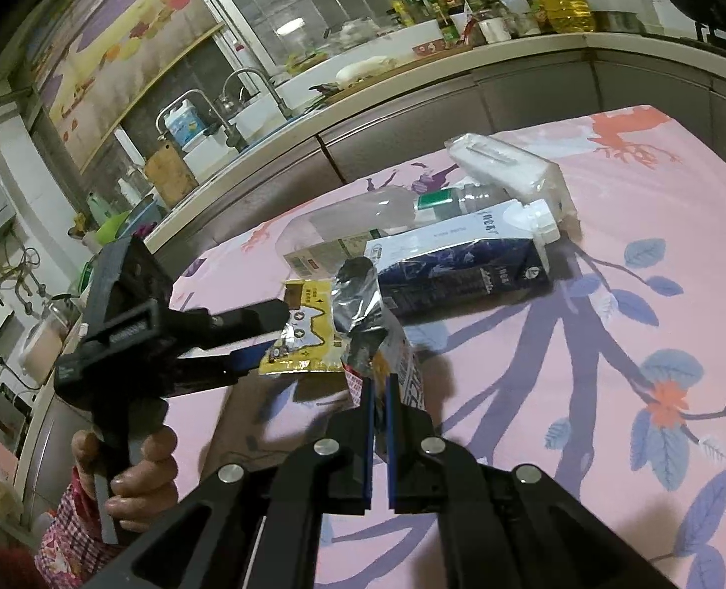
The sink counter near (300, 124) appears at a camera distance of 58.2 centimetres.
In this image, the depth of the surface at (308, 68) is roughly 88.6 centimetres.
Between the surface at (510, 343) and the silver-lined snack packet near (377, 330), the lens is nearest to the silver-lined snack packet near (377, 330).
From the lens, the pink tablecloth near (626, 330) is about 13.2 centimetres away.
